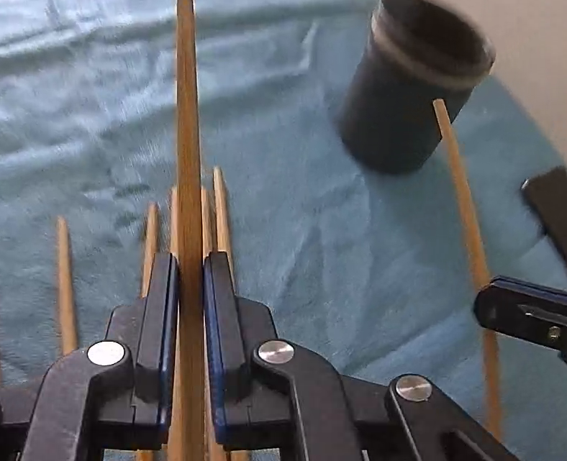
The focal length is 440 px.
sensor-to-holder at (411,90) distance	0.24 m
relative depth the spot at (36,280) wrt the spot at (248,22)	-0.16 m
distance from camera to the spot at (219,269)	0.11 m
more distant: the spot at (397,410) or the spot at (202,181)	The spot at (202,181)
